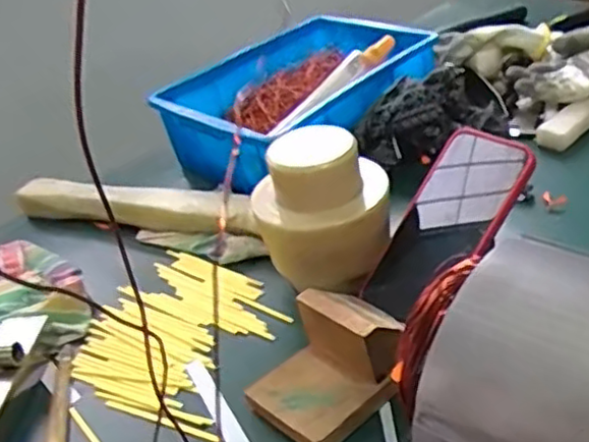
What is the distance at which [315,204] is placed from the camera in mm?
546

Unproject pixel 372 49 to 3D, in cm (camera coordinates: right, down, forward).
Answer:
(8.8, -17.9, 76.8)

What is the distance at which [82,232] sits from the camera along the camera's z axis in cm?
73.7

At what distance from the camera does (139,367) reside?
55.4 cm

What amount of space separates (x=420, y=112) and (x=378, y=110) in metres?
0.04

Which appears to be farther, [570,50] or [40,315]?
[570,50]

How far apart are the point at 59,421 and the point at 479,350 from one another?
0.36m

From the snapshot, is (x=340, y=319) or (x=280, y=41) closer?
(x=340, y=319)

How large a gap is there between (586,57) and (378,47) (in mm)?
240

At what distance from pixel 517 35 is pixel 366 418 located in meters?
0.58

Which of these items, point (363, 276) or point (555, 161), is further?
point (555, 161)

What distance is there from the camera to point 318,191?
54.3 centimetres

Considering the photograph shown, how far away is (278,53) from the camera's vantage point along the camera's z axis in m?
0.85

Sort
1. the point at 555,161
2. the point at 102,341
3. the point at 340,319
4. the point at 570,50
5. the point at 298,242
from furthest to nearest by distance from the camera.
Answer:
the point at 570,50, the point at 555,161, the point at 102,341, the point at 298,242, the point at 340,319

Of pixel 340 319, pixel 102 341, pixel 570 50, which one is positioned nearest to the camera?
pixel 340 319

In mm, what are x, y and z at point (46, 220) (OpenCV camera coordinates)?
(-243, 5, 745)

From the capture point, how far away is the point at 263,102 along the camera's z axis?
80.0cm

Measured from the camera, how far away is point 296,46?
2.854ft

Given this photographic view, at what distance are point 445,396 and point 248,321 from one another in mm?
281

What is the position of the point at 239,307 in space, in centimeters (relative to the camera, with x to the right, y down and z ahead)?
(-4.4, 7.5, 59.6)

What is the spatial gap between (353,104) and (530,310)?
44.9 centimetres

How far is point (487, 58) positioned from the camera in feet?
2.84

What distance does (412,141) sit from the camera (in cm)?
78.0
